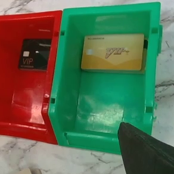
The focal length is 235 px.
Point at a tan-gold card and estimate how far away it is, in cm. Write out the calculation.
Position in the image: (113, 52)
Edge pixels: (113, 34), (113, 71)
Size in pixels = 71 − 34 = 37 px
Physical size ≈ 5.4 cm
Distance = focal length × physical size / size in pixels = 235 × 5.4 / 37 = 34.3 cm
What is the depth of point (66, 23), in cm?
30.2
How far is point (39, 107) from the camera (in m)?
0.384
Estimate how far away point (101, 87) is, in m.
0.349
